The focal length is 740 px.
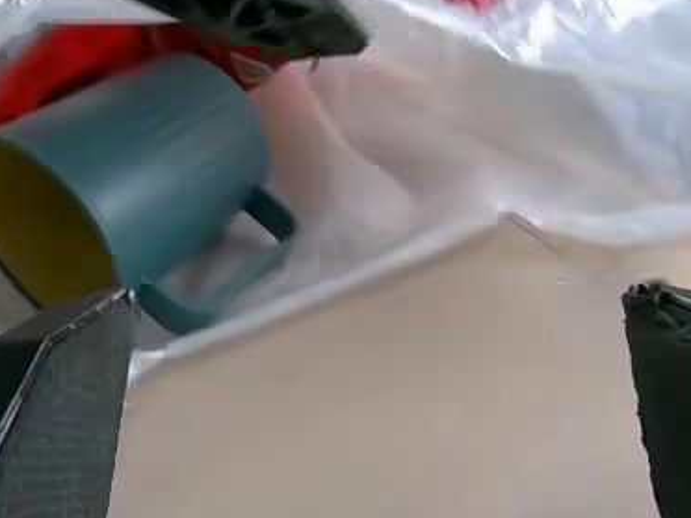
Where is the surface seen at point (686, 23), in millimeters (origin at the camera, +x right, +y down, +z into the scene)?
(123, -85, 267)

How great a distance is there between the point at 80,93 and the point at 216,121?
0.164 feet

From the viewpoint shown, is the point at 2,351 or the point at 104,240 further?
the point at 104,240

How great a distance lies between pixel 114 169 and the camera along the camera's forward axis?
0.237m

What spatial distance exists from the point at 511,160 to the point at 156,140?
158 mm

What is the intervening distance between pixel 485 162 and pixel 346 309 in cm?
10.3

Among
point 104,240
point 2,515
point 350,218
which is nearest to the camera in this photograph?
point 2,515

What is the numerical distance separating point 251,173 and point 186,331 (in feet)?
0.224

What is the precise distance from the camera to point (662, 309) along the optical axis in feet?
0.305

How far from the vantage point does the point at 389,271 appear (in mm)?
295

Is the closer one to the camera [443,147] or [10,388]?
[10,388]

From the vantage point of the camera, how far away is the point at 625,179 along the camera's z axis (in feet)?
0.986

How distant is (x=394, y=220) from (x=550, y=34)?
0.099 meters

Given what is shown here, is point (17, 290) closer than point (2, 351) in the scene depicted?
No

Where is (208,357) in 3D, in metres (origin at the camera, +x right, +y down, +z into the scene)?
(-0.049, 0.035, 0.263)

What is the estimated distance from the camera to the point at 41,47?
11.21 inches

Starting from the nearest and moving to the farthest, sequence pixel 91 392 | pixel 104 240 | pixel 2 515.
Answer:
pixel 2 515 < pixel 91 392 < pixel 104 240

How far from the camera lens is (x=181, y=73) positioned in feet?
0.911

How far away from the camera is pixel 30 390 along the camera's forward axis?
2.59 inches

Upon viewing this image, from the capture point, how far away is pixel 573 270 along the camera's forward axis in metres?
0.290

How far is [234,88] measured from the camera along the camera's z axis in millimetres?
285

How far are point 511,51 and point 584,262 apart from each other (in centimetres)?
8.8

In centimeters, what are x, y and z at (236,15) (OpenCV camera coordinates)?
(-2.6, -5.8, 17.3)
